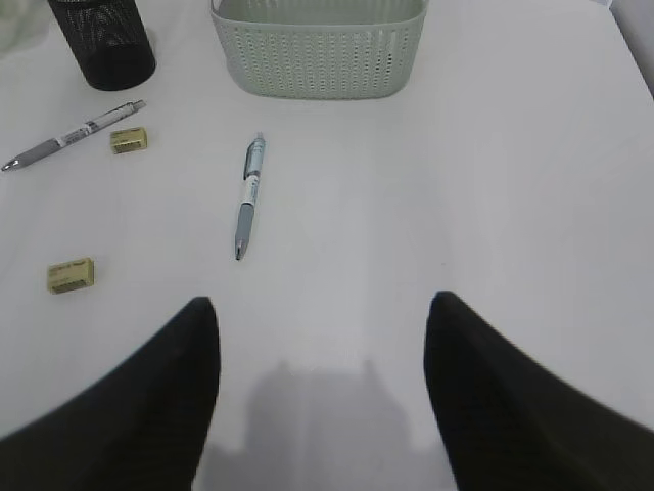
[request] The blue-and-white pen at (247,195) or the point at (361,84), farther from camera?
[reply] The point at (361,84)
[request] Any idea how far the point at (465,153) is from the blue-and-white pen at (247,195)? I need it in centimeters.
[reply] 20.2 centimeters
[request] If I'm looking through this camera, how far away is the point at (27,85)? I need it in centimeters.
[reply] 54.7 centimeters
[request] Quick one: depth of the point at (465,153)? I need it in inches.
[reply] 18.2 inches
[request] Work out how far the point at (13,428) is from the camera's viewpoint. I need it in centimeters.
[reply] 32.9 centimeters
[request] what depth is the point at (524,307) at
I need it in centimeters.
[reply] 36.7 centimeters
